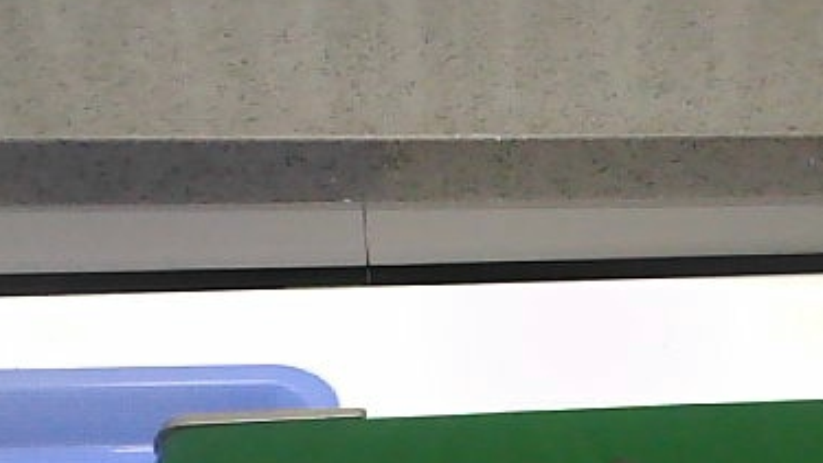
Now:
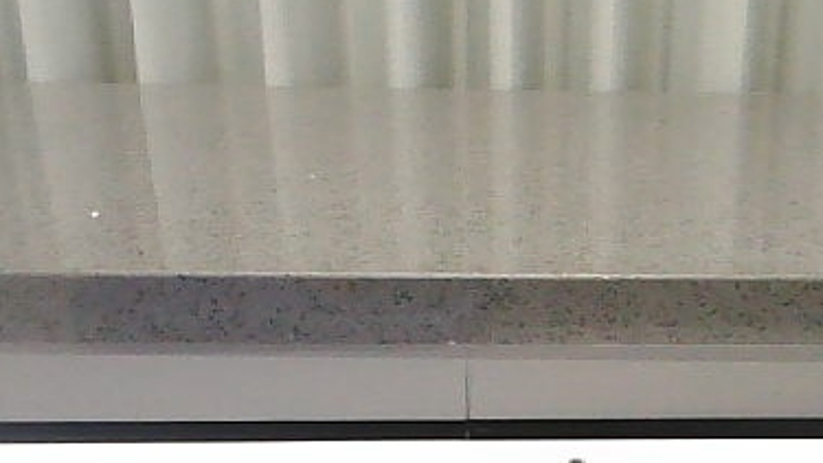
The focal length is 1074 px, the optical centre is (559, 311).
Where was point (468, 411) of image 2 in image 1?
[368, 257]
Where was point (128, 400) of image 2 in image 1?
[25, 255]
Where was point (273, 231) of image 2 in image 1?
[154, 72]
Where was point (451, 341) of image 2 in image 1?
[346, 198]
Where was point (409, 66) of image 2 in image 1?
out of view
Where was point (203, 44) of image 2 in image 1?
out of view
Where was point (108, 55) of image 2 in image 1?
out of view
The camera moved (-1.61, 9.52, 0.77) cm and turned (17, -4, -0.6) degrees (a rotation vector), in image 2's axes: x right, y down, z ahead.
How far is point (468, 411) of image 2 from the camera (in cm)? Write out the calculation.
In image 1: (368, 257)
Lens distortion: small
Without the rotation = (368, 257) rotated by (-17, 4, 0.6) degrees = (439, 579)
Disparity in y = 579 - 411 = 168 px
Pixels from centre = 579 - 311 = 268 px
Depth = (focal length * move down - pixels from centre * move ahead) / disparity = (1074 * 9.52 - 268 * 0.77) / 168 = (10224.48 - 206.36) / 168 = 10018.12 / 168 = 59.6 cm
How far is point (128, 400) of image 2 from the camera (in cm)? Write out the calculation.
In image 1: (25, 255)
Lens distortion: small
Without the rotation = (25, 255) rotated by (-17, 4, 0.6) degrees = (101, 571)
Disparity in y = 571 - 400 = 171 px
Pixels from centre = 571 - 311 = 260 px
Depth = (focal length * move down - pixels from centre * move ahead) / disparity = (1074 * 9.52 - 260 * 0.77) / 171 = (10224.48 - 200.2) / 171 = 10024.28 / 171 = 58.6 cm
